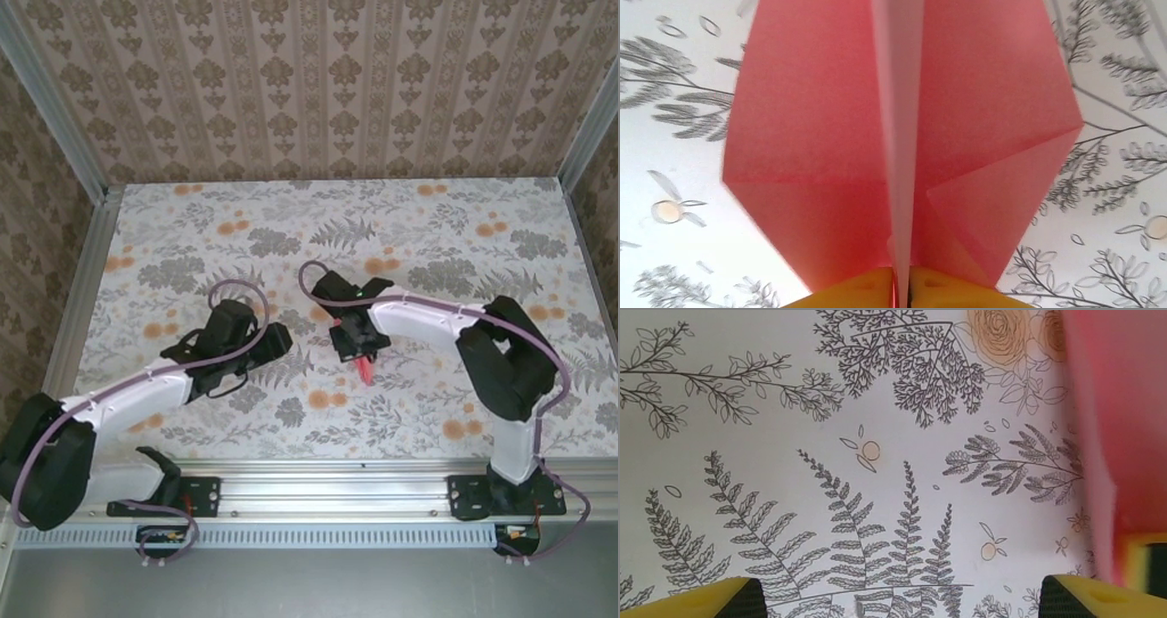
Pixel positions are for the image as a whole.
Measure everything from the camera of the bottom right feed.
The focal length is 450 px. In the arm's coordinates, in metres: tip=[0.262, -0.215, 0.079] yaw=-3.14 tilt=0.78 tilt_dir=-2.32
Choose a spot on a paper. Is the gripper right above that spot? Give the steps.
Paper: at (1141, 410)
Where the gripper would land: (791, 551)
Offset right in the picture: about 0.179 m
Offset up in the picture: about 0.056 m
Picture right, in the arm's axes = (cos(yaw), sin(yaw)) = (cos(-3.14), sin(-3.14)) = (-1.000, -0.002)
Picture up, in the arm's axes = (-sin(yaw), cos(yaw)) = (0.002, -1.000)
Move = offset right * picture right + offset up * picture up = 0.179 * (-1.000, -0.002) + 0.056 * (0.002, -1.000) = (-0.179, -0.056) m
Target = tip + move = (0.262, -0.215) + (-0.179, -0.056) = (0.083, -0.271) m
Distance to move = sqrt((-0.179)^2 + (-0.056)^2) = 0.188 m
Lined up (within 0.02 m)? 0.188 >= 0.02, so no
